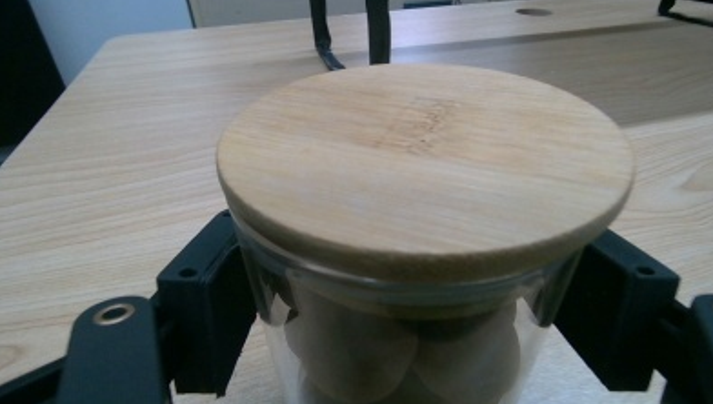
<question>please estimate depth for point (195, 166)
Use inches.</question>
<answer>11.3 inches</answer>
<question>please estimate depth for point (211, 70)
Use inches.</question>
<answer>18.6 inches</answer>
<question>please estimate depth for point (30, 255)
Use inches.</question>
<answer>8.4 inches</answer>
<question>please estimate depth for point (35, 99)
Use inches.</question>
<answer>54.6 inches</answer>
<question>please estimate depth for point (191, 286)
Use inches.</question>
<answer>2.7 inches</answer>
